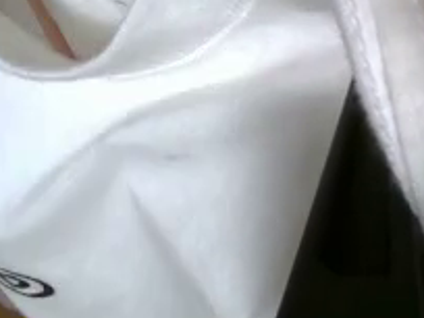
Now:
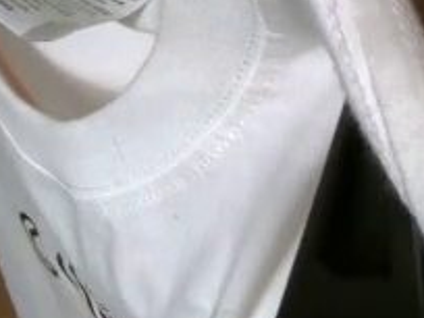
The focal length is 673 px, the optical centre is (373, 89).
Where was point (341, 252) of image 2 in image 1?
on the gripper
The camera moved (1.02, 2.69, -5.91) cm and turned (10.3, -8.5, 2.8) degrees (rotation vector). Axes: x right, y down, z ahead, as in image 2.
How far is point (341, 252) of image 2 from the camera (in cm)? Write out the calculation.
Same point in image 1: it moves with the camera, so can't triangulate
Depth by eye ≈ 9.0 cm
